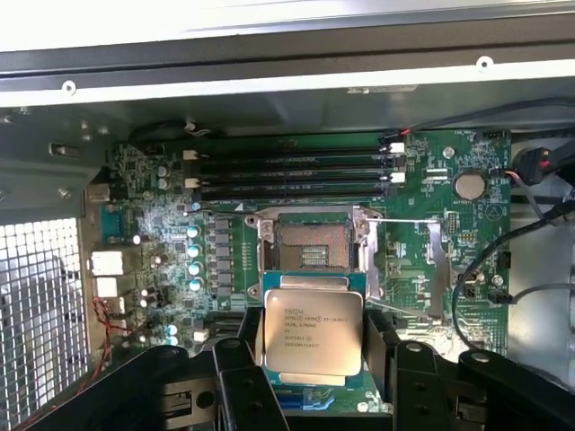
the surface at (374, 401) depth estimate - 27.9 centimetres
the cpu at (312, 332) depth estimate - 14.2 centimetres
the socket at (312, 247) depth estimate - 26.8 centimetres
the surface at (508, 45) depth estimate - 11.0 centimetres
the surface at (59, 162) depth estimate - 19.8 centimetres
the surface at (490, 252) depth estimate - 23.6 centimetres
